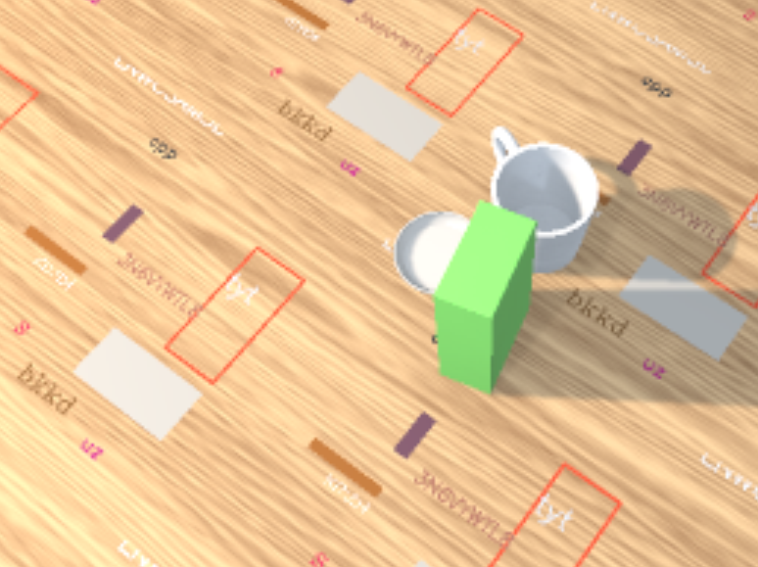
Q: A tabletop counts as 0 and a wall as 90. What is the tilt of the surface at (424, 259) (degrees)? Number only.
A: 0
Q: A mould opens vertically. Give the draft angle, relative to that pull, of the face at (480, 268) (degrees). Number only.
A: 90
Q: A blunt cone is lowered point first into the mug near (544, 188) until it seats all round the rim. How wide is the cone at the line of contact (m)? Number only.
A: 0.074
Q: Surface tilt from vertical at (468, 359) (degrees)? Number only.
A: 0
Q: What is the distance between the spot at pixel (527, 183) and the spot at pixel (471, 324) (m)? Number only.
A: 0.190
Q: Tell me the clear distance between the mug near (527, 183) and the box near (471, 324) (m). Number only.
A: 0.022
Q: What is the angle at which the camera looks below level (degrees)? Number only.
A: 64
